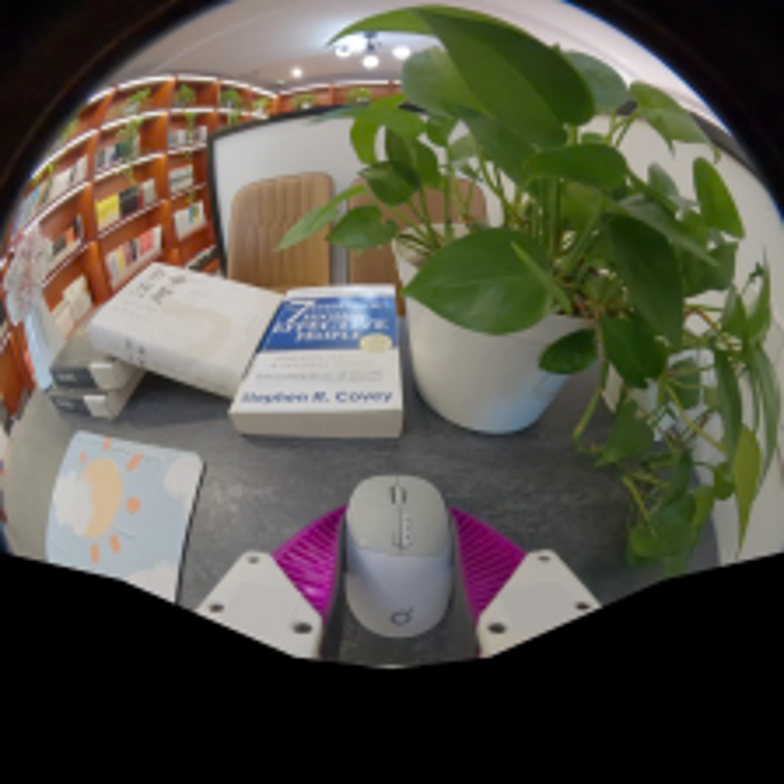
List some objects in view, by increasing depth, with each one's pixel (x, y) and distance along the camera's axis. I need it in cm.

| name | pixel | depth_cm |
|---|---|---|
| white book | [197, 330] | 25.1 |
| white book | [327, 362] | 26.1 |
| wooden chair | [379, 264] | 77.3 |
| wooden chair | [260, 211] | 90.7 |

